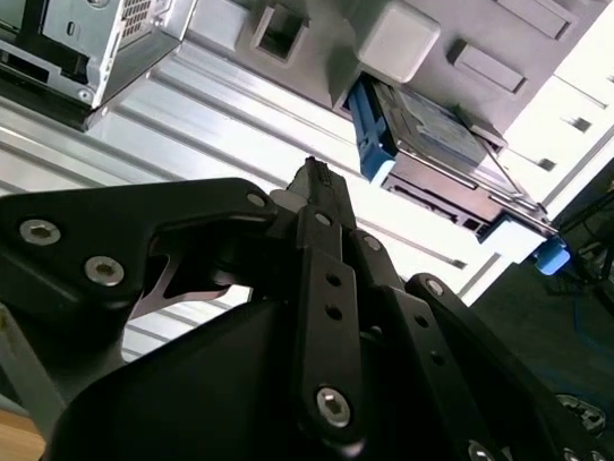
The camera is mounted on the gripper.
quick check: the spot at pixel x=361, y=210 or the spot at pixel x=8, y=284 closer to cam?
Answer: the spot at pixel x=8, y=284
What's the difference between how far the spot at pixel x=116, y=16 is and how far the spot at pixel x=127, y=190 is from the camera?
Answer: 6.6 cm
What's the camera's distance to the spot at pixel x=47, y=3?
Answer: 16.0 cm
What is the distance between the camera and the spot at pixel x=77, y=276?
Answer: 7.1 cm
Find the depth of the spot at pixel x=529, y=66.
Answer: 32.7 cm
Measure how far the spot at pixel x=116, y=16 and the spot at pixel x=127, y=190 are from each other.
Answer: 10.3 cm
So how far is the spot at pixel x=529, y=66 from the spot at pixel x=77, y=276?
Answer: 34.7 cm
